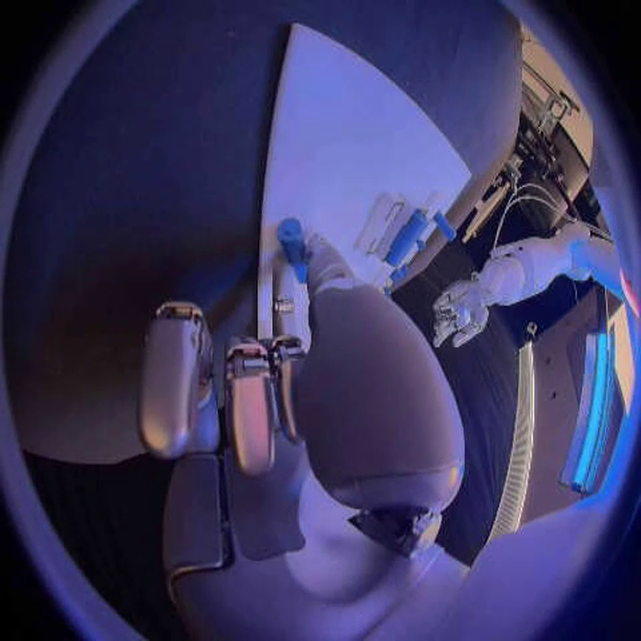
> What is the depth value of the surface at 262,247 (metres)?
Close to 0.114 m.
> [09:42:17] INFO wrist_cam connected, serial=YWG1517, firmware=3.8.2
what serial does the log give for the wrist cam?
YWG1517
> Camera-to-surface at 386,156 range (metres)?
0.113 m from the camera.
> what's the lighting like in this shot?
it's fairly dim with a strong blue-purple tint.
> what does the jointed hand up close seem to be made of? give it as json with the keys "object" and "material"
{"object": "robot hand", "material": "metal or hard plastic"}
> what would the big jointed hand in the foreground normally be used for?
gripping and handling objects
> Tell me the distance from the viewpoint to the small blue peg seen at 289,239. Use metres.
Around 0.109 m.
